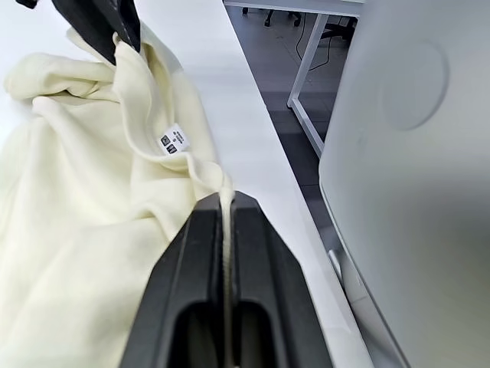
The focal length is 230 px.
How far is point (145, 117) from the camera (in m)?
0.134
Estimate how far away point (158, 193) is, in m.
0.106
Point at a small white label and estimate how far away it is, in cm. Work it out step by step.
Location: (174, 141)
Edges: (162, 147), (183, 134)
Size in the image = √((183 - 162)² + (147 - 134)²) = 25 px
True size ≈ 1.4 cm
Distance from the camera = focal length × true size / size in the image = 230 × 1.4 / 25 = 12.9 cm
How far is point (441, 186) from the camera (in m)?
0.057
